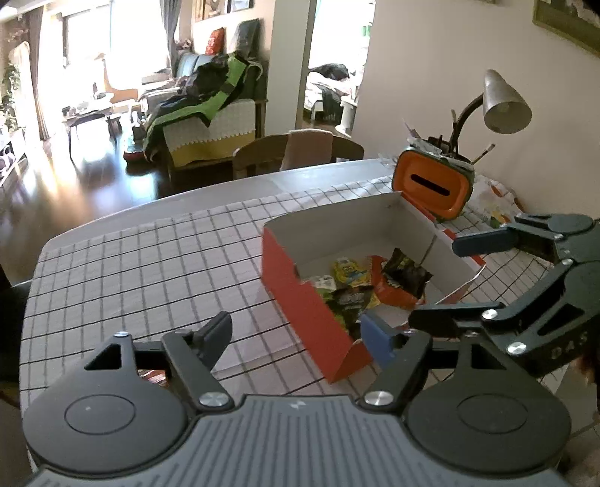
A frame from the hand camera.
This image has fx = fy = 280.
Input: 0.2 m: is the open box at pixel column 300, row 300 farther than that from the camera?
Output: Yes.
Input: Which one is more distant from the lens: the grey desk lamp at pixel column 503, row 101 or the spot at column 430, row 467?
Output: The grey desk lamp at pixel column 503, row 101 lies farther out.
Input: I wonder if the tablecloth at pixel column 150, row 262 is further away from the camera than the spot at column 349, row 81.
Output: No.
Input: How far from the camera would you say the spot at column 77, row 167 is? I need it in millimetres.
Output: It's 2273 mm away.
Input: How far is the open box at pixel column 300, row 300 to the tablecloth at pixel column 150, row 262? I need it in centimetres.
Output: 28.5 cm
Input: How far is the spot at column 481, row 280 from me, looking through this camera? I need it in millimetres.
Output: I'd estimate 487 mm.
